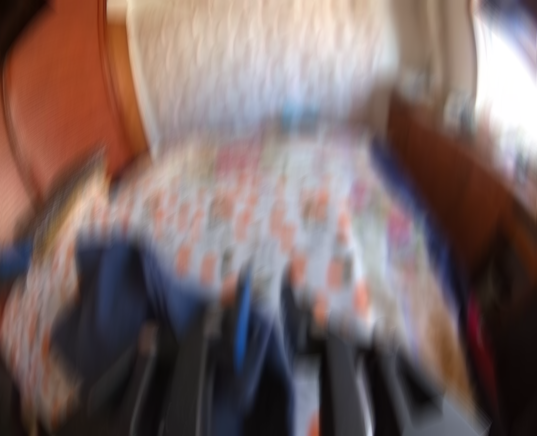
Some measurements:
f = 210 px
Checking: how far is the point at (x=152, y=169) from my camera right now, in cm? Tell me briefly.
Roughly 102.6 centimetres.

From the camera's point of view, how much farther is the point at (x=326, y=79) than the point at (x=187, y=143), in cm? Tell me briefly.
Approximately 21.6 centimetres.

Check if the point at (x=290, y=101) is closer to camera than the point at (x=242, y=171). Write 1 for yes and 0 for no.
0

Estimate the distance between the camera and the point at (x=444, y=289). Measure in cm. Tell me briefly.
Roughly 40.7 centimetres.

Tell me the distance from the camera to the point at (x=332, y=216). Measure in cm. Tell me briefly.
28.1 centimetres.

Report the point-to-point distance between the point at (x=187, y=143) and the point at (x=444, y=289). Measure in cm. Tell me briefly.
Best guess: 151.8 centimetres.

